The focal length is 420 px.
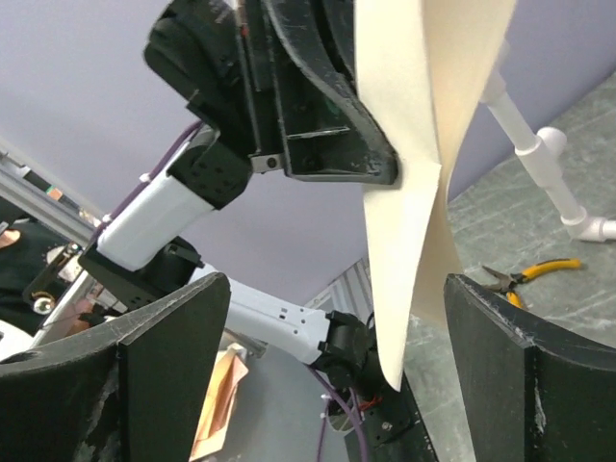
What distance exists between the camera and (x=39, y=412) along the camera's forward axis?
0.07 metres

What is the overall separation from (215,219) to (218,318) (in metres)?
0.69

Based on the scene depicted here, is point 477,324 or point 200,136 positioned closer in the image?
point 477,324

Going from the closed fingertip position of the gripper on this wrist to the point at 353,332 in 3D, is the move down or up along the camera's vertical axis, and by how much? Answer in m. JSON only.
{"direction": "down", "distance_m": 0.125}

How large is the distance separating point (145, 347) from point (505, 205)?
2.358 ft

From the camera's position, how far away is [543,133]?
1.601 feet

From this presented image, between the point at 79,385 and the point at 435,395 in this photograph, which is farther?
the point at 435,395

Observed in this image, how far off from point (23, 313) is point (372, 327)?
50.91 inches

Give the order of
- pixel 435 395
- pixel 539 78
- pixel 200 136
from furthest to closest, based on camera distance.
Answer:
1. pixel 539 78
2. pixel 435 395
3. pixel 200 136

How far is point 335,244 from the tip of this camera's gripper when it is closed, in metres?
0.73

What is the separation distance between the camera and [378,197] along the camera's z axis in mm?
199

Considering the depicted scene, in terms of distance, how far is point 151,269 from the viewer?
0.52m

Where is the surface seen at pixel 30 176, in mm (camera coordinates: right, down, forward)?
(-492, -97, 797)

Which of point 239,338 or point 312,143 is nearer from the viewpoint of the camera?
point 312,143

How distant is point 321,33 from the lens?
21.4cm

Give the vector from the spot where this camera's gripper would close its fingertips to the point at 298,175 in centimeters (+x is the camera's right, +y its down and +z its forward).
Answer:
(-1.5, -4.9, 8.7)

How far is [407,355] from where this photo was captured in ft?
2.13

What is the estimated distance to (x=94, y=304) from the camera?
0.94 metres

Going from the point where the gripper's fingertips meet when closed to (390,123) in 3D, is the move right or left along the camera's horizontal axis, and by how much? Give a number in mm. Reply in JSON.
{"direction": "right", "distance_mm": 25}

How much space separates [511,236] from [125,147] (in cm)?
68.3

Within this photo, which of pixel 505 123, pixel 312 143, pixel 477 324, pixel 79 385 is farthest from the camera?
pixel 505 123

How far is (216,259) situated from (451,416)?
0.53m

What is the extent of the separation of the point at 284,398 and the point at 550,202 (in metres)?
0.58

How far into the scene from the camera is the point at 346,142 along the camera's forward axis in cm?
20.7

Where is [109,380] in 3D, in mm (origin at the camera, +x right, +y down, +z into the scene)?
(-37, 28, 82)

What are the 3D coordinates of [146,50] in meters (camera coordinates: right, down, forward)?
(-0.112, -0.127, 0.304)

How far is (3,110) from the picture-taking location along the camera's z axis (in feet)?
2.40
